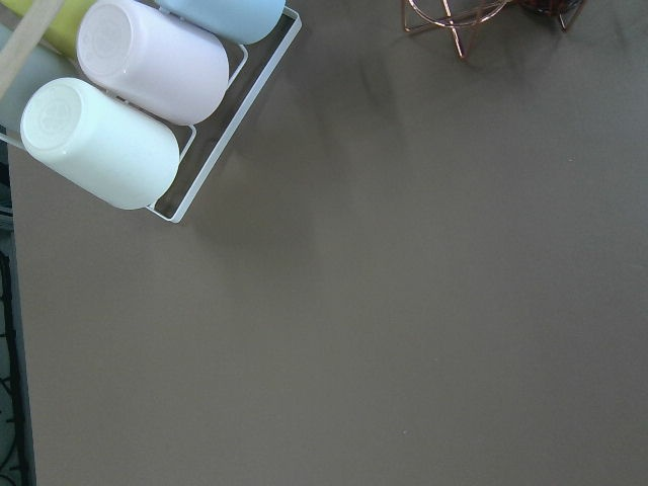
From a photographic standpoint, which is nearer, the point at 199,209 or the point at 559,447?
the point at 559,447

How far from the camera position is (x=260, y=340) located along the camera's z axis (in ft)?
1.40

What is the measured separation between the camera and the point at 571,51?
416mm

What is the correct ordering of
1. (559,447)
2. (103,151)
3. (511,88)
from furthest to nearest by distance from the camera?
1. (511,88)
2. (559,447)
3. (103,151)

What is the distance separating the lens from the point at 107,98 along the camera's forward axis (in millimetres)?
311

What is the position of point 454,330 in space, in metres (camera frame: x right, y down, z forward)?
(0.110, 0.072, 0.401)

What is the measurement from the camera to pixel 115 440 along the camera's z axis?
1.430 feet

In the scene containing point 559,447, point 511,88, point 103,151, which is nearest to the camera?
point 103,151

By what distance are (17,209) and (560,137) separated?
0.53 metres

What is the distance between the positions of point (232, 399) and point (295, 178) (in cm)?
20.9

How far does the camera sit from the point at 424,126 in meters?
0.43

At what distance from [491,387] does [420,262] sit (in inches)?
4.65

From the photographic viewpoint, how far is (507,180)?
1.345 feet

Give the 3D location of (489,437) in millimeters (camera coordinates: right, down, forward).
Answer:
(135, 157, 385)

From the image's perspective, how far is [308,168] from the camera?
44.0 centimetres

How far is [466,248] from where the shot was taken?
408 millimetres

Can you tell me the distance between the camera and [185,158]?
45.9 cm

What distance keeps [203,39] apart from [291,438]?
1.085 feet

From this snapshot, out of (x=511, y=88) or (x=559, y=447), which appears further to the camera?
(x=511, y=88)

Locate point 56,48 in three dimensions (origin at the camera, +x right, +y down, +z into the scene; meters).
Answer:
(-0.214, -0.158, 0.375)

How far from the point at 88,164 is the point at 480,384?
341 millimetres

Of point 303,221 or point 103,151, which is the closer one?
point 103,151

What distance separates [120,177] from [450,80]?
29.4cm
